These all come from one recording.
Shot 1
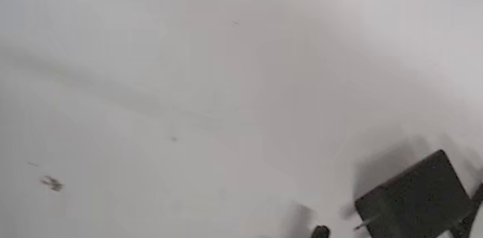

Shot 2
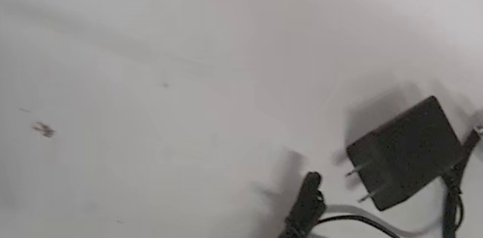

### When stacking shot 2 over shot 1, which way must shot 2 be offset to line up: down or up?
down

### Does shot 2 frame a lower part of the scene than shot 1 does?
yes

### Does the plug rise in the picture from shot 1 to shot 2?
yes

